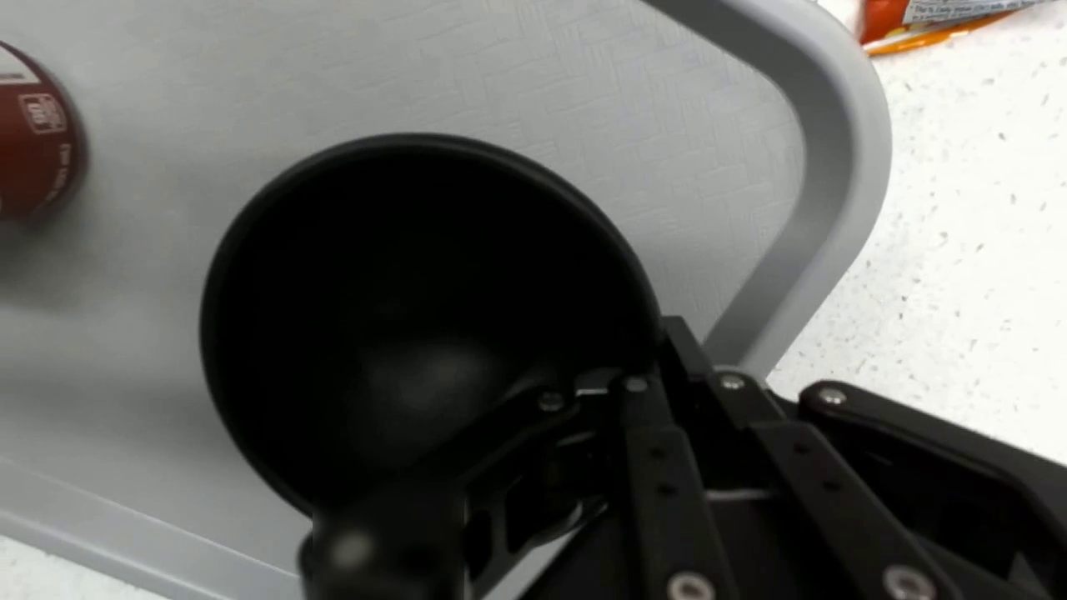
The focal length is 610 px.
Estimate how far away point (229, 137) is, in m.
0.20
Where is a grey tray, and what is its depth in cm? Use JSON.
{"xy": [731, 167], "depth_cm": 20.2}
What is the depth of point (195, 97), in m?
0.20
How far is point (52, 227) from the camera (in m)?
0.21
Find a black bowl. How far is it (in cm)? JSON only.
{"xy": [428, 282], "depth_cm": 19.3}
